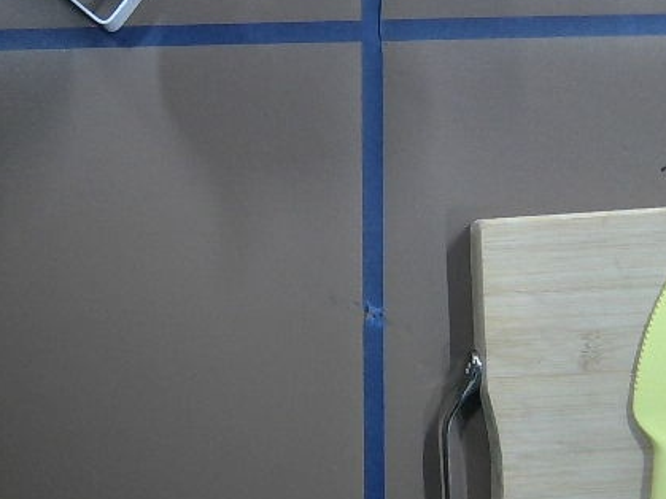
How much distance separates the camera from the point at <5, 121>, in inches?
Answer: 13.1
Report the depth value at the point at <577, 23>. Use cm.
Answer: 35.1
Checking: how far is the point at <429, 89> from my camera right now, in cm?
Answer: 34.6
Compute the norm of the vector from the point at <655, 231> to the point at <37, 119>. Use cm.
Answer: 28.1
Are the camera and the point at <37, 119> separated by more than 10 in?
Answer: yes
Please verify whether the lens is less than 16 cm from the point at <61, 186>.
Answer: no
